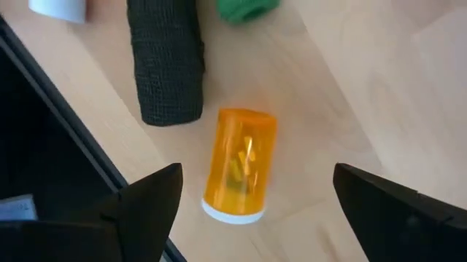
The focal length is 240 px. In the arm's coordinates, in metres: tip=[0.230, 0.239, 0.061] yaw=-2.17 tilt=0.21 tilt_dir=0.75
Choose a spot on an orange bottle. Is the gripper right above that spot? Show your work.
Orange bottle: pixel (232, 203)
Going straight down, the gripper lands at: (267, 136)
Error right in the image ≈ -0.020 m
Error up in the image ≈ -0.044 m
Image right, in the arm's axes = (cos(yaw), sin(yaw)) = (cos(-2.17), sin(-2.17)) = (-0.564, -0.826)
Image up, in the arm's axes = (-sin(yaw), cos(yaw)) = (0.826, -0.564)
Move = error right × image right + error up × image up = -0.020 × (-0.564, -0.826) + (-0.044) × (0.826, -0.564) = (-0.025, 0.041) m
Goal = tip + move = (0.230, 0.239) + (-0.025, 0.041) = (0.205, 0.280) m
Distance to move = √((-0.025)² + 0.041²) = 0.048 m
Lined up (within 0.02 m)? 0.048 ≥ 0.02, so no
